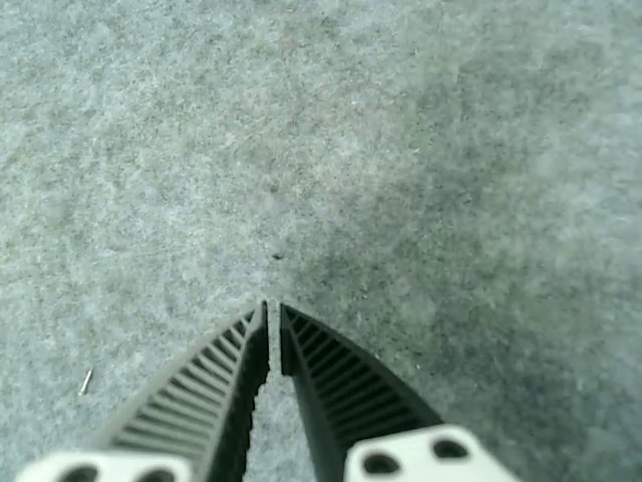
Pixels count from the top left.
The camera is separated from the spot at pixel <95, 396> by 15.8 cm.
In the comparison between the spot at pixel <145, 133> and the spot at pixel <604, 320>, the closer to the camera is the spot at pixel <604, 320>.
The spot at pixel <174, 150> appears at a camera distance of 16.5 cm.
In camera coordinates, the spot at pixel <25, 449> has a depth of 15.9 cm.
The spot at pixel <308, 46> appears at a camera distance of 15.9 cm.
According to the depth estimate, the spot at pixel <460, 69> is 14.5 cm from the camera.
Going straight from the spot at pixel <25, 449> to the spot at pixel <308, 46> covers 17.3 cm.
